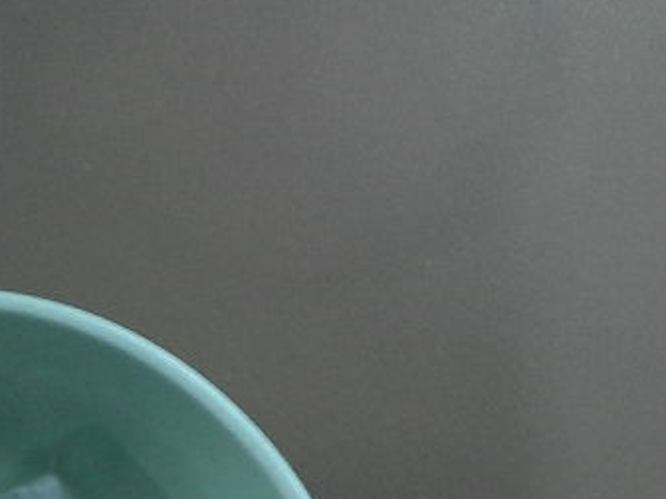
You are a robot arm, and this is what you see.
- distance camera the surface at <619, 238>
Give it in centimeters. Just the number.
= 19.4
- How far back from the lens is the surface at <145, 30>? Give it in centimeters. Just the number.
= 19.6
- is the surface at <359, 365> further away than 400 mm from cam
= No.
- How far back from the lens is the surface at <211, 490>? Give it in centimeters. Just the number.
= 17.7
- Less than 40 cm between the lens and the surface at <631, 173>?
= Yes.
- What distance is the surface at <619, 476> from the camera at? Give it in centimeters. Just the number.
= 18.7
